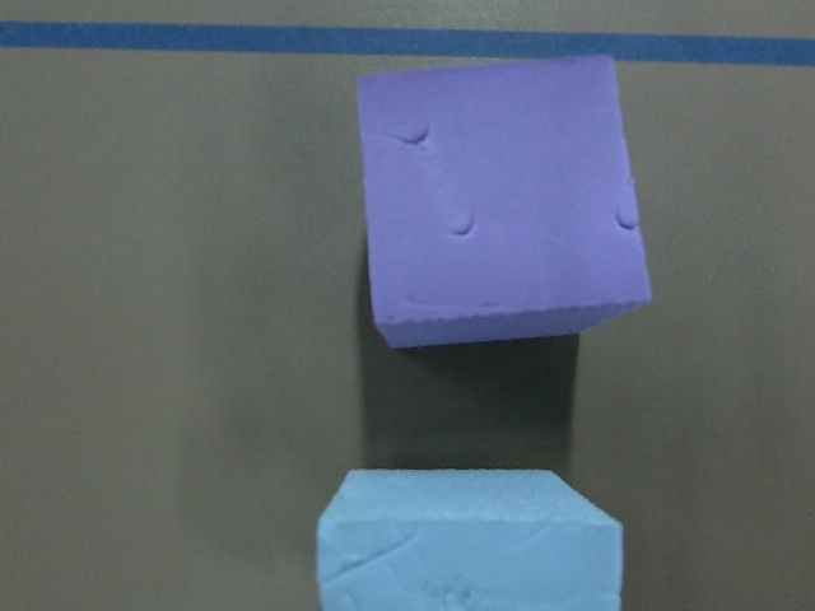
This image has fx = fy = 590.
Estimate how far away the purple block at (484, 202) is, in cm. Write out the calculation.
True size ≈ 6.1 cm
Opposite edges: (366, 213), (633, 189)
Size in pixels = √((633 - 366)² + (213 - 189)²) = 268 px
Distance = focal length · true size / size in pixels = 590 · 6.1 / 268 = 13.4 cm
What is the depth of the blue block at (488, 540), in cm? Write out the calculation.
True size ≈ 5.9 cm
Opposite edges: (318, 540), (622, 540)
Size in pixels = 622 - 318 = 304 px
Distance = focal length · true size / size in pixels = 590 · 5.9 / 304 = 11.5 cm
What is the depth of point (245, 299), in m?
0.192
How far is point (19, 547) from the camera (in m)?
0.182
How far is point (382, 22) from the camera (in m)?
0.207
